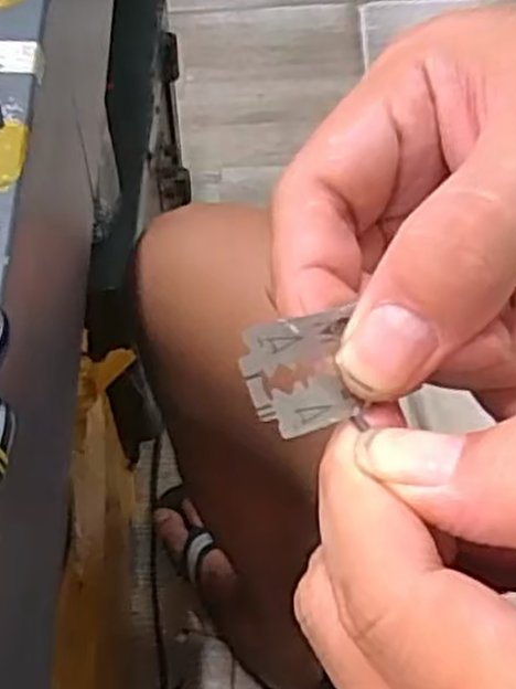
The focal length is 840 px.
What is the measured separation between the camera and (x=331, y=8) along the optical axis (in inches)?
57.15

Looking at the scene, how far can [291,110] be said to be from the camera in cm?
131.3

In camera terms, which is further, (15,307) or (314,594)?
(15,307)

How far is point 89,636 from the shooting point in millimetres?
604

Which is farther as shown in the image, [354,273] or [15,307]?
[15,307]

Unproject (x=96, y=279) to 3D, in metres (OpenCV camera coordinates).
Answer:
(-0.145, -0.057, 0.743)

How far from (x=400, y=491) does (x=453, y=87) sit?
0.094 m

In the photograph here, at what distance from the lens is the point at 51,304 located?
0.569m

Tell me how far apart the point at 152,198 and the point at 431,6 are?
0.741 meters

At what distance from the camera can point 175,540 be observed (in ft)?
2.987

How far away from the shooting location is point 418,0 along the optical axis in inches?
57.61

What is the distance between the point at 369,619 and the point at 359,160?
0.100m

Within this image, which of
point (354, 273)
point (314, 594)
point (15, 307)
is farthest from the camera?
point (15, 307)

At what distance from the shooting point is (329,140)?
194 millimetres

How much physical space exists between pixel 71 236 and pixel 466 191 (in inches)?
16.46

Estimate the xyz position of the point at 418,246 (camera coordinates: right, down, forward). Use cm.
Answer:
(3.0, -1.8, 16.4)

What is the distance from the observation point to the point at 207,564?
2.711ft

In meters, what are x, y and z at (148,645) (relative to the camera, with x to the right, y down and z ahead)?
(-0.117, 0.319, 0.869)

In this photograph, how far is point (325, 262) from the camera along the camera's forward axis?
7.21 inches

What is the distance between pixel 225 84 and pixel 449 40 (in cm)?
120.8

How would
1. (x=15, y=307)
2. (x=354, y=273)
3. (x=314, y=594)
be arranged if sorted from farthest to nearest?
(x=15, y=307), (x=354, y=273), (x=314, y=594)

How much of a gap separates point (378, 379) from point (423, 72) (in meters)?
0.076
